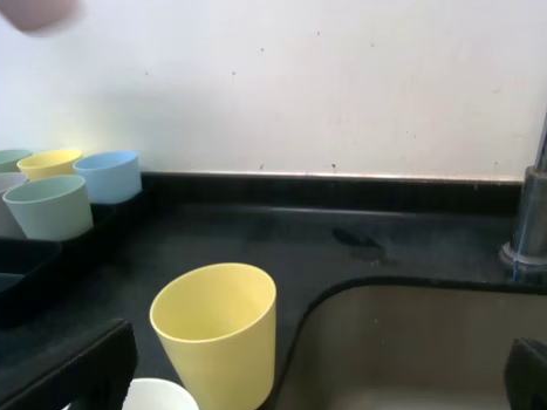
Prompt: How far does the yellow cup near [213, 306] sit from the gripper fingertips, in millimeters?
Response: Roughly 197 millimeters

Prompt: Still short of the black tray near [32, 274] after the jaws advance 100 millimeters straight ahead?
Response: Yes

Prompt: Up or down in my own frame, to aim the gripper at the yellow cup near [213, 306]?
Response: Down

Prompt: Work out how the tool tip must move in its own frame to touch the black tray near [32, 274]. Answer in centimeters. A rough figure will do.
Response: Left by 27 centimeters, then down by 14 centimeters, then forward by 21 centimeters

